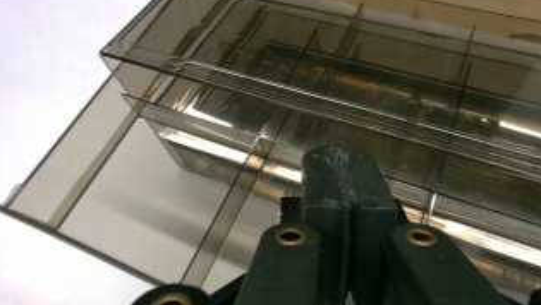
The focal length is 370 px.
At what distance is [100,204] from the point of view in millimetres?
253

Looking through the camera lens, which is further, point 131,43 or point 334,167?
point 131,43

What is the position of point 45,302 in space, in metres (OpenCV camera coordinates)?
(-0.127, 0.086, 0.223)

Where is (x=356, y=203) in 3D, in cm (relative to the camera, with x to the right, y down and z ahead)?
(1.9, 1.1, 7.9)

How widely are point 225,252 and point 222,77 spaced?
0.113 metres

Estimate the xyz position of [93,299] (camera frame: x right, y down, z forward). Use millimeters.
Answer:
(-100, 83, 220)

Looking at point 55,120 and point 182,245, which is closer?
point 182,245

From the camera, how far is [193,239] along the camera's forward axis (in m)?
0.231

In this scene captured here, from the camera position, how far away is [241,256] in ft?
0.722

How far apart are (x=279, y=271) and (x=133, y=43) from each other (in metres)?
0.146

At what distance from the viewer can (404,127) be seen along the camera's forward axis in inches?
5.00

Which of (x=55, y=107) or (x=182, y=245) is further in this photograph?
(x=55, y=107)

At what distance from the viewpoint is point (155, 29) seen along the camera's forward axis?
0.184 m

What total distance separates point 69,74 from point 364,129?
11.28 inches

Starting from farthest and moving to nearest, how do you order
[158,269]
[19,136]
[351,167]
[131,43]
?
[19,136]
[158,269]
[131,43]
[351,167]

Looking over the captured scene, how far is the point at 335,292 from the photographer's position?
80mm

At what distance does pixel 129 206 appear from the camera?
9.82 inches

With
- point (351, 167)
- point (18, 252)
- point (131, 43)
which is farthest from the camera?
point (18, 252)

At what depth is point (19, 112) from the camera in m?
0.311

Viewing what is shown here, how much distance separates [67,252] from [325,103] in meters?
0.193

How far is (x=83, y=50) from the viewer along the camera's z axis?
13.46 inches

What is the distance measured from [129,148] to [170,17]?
4.61 inches
